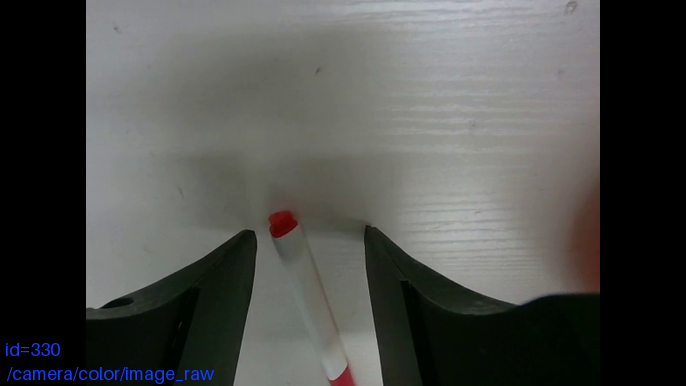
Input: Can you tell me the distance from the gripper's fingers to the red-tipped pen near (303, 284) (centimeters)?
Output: From the fingertips, the distance to the red-tipped pen near (303, 284) comes to 2.9 centimetres.
